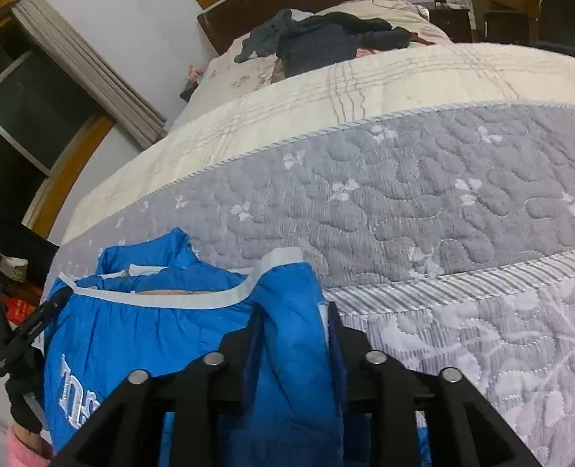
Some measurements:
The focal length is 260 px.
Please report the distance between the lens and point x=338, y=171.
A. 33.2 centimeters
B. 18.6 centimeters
B. 18.6 centimeters
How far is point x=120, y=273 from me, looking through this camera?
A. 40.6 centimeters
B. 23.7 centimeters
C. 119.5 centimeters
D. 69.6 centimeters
B. 23.7 centimeters
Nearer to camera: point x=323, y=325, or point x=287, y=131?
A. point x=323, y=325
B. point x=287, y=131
A. point x=323, y=325
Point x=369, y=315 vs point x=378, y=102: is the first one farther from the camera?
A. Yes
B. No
B. No
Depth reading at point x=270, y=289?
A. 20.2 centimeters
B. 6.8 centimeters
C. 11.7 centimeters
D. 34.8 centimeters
C. 11.7 centimeters
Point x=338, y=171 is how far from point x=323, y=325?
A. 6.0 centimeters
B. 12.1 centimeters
B. 12.1 centimeters
